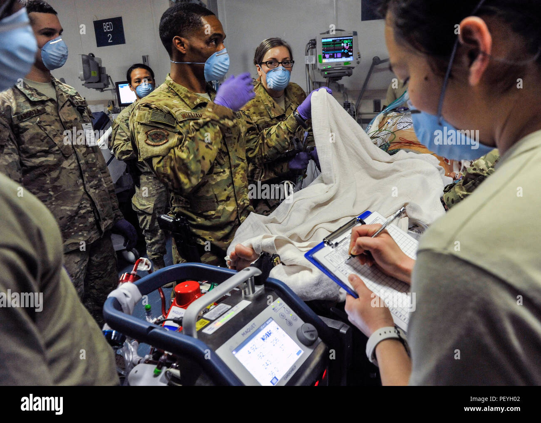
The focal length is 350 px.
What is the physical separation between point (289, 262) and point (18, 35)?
0.87m

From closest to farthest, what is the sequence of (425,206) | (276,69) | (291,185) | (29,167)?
(425,206)
(29,167)
(291,185)
(276,69)

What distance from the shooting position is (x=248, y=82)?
1.61 metres

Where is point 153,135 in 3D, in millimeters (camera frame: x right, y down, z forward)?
(-485, -314, 1433)

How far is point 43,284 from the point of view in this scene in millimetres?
488

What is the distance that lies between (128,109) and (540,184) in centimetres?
297

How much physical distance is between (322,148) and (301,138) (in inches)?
38.0

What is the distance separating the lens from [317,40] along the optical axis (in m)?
3.46

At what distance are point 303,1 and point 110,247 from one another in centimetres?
347

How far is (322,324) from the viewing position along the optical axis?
83 centimetres

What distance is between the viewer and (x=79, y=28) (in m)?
4.20

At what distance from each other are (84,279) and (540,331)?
7.06ft

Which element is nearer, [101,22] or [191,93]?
[191,93]

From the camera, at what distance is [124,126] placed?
286 cm

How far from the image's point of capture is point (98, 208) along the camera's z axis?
2.00 meters

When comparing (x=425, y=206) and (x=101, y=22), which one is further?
(x=101, y=22)

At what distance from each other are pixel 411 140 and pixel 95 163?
1.95 meters

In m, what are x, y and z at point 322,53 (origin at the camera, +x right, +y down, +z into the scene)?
(0.51, -1.55, 3.40)

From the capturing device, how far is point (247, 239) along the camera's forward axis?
1299 mm

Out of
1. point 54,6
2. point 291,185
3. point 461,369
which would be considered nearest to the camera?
point 461,369

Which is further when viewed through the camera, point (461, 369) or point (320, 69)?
point (320, 69)

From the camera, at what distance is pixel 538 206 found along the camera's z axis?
0.41 metres

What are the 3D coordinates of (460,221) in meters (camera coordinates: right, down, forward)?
(0.23, 0.01, 0.42)
